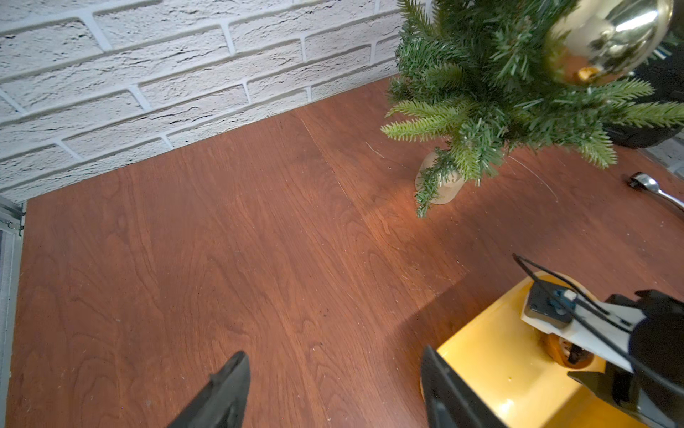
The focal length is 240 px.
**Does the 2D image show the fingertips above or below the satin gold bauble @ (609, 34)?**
below

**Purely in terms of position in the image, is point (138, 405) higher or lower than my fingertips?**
lower

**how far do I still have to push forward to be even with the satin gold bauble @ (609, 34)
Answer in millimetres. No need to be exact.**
approx. 112 mm

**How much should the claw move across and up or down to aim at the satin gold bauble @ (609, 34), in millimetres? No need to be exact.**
right 162 mm, up 116 mm

